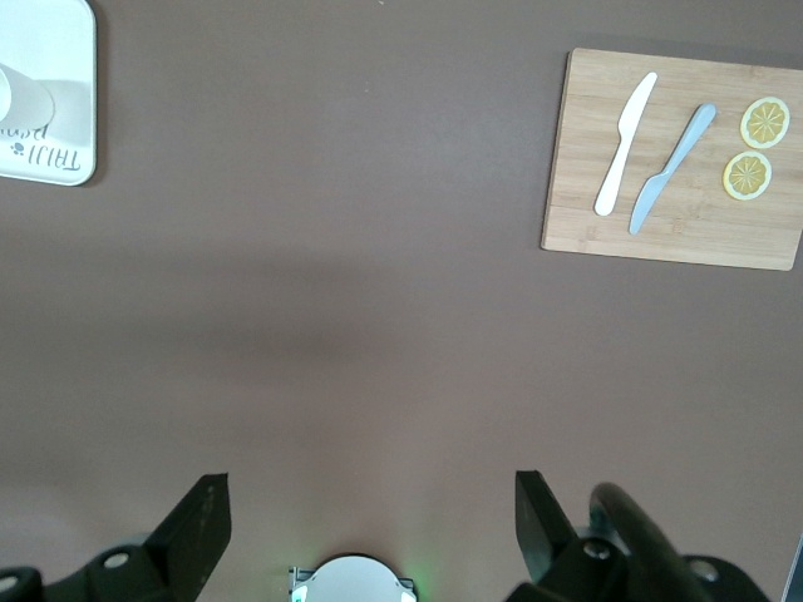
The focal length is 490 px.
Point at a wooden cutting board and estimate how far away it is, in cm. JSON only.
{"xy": [695, 225], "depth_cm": 61.9}
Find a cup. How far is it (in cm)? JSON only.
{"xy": [26, 100], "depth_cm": 56.3}
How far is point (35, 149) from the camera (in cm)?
59.0
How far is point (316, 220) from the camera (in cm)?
61.9
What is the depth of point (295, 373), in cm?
66.3
